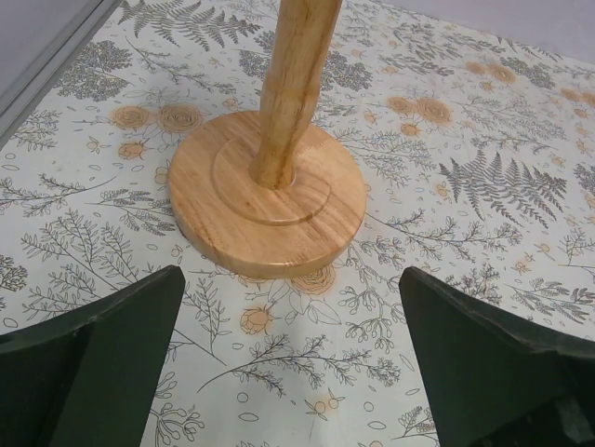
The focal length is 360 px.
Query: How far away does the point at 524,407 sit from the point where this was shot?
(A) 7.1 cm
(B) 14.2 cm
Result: A
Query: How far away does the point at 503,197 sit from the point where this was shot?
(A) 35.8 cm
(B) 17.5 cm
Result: A
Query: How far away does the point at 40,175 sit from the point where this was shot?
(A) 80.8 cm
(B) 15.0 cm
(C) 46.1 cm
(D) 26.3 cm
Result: D
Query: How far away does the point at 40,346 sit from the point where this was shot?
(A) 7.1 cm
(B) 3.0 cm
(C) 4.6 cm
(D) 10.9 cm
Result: A
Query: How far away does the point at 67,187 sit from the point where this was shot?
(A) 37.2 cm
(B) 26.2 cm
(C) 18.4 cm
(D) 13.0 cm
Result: B
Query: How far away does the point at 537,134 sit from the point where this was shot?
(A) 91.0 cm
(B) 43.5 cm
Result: B
